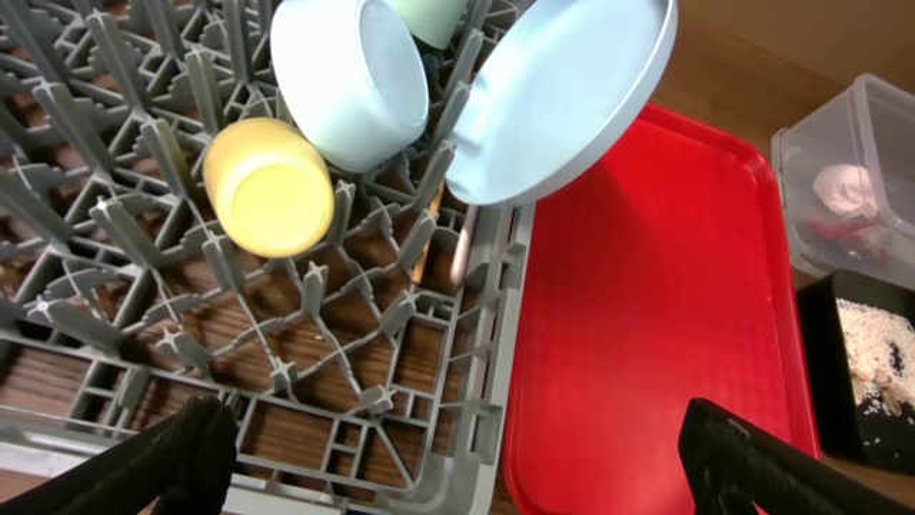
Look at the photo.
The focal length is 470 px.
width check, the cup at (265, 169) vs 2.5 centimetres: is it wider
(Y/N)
Y.
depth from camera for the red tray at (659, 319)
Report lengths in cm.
That's 41.8 centimetres.
